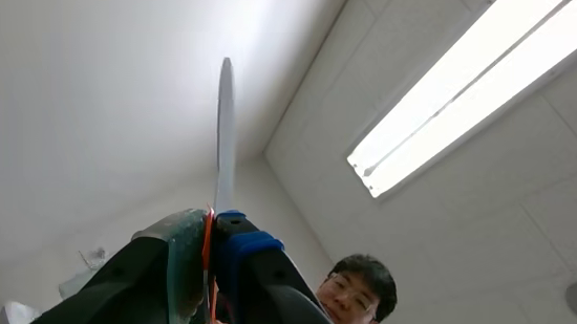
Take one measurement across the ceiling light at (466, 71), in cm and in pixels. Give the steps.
Physical size: about 24.9 cm
Edge pixels: (447, 52), (500, 106)
Apparent size = sqrt((500 - 447)^2 + (106 - 52)^2) = 76 px
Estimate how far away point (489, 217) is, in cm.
157.0
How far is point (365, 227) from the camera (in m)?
2.27
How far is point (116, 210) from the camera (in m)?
2.41
